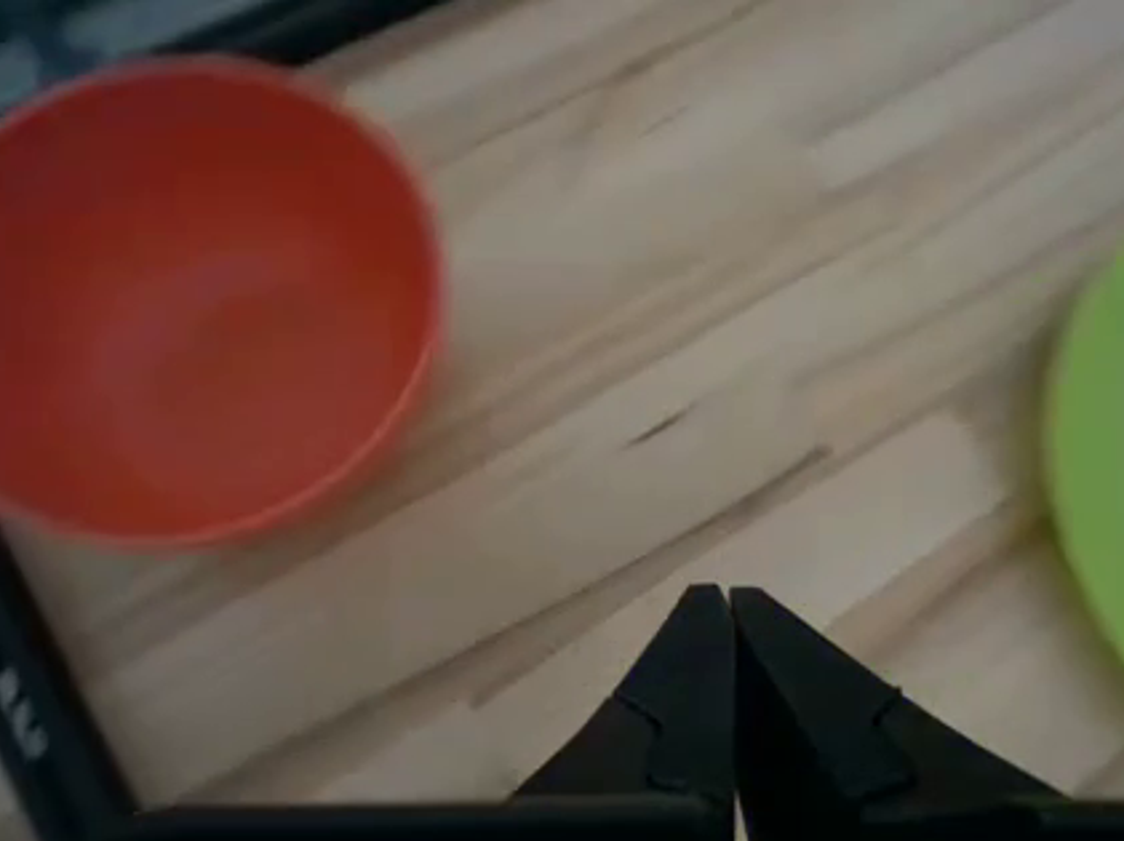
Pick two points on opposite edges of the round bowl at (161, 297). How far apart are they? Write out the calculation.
Physical size ≈ 15.5 cm
Opposite edges: (145, 64), (177, 543)
Size in the image = √((177 − 145)² + (543 − 64)²) = 480 px
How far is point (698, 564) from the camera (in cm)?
31.2
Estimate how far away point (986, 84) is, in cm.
37.6
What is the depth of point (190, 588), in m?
0.296
